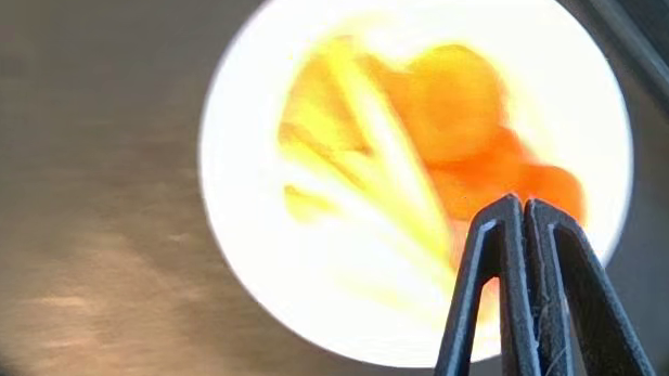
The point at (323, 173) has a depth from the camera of 0.23 m.
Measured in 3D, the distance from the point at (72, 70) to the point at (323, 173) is 0.09 m.
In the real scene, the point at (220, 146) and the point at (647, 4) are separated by 0.16 m, point to point.
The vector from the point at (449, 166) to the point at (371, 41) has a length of 0.05 m.
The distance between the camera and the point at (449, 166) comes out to 0.23 m.
